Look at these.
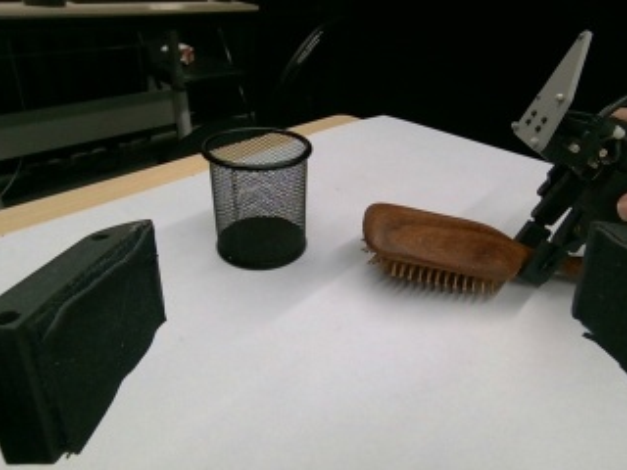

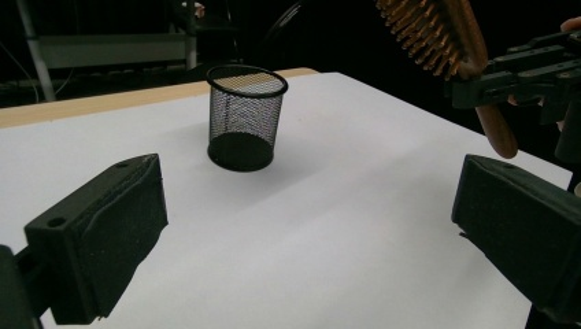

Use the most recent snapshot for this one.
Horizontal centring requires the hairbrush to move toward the left.
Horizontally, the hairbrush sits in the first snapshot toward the right.
